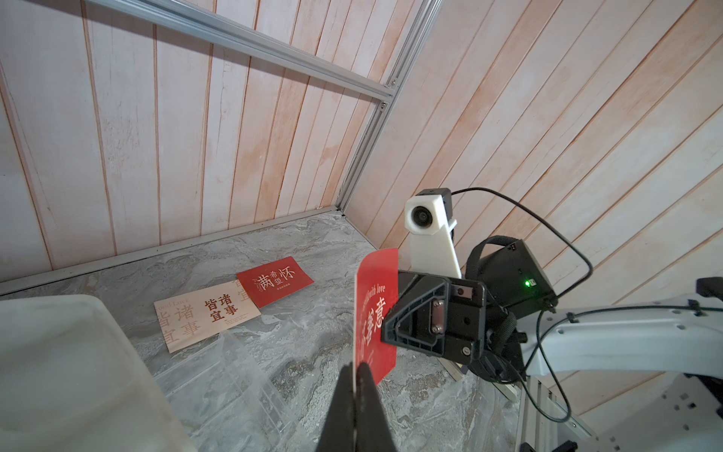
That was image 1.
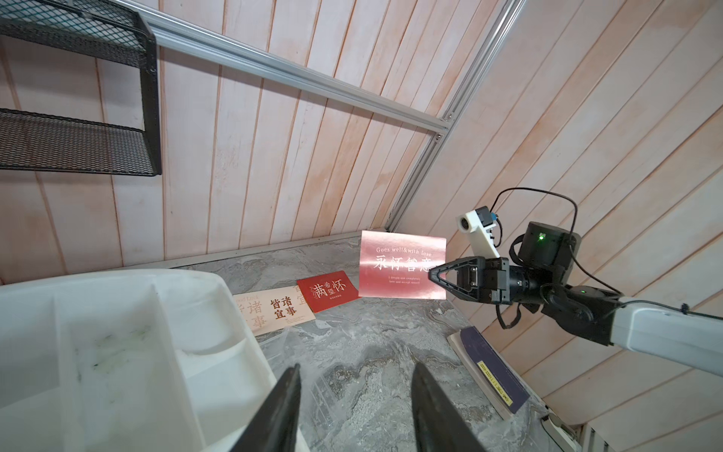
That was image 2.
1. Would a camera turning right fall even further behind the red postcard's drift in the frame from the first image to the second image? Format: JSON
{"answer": "no"}
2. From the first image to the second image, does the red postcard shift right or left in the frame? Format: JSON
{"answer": "right"}
